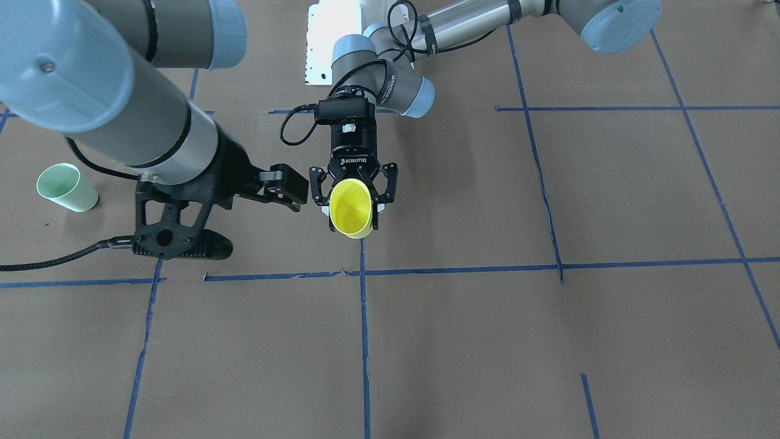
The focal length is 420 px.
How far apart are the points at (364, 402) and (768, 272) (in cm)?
87.2
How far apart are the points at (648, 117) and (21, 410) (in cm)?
141.0
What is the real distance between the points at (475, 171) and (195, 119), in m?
0.700
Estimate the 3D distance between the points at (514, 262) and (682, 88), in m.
0.684
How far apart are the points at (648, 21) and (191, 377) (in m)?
0.995
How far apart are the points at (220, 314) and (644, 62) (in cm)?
119.1
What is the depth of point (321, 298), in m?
0.810
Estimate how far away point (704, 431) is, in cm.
74.7
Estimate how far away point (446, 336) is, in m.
0.789
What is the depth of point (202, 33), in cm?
38.9
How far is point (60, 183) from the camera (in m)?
0.837
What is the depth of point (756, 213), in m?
0.930
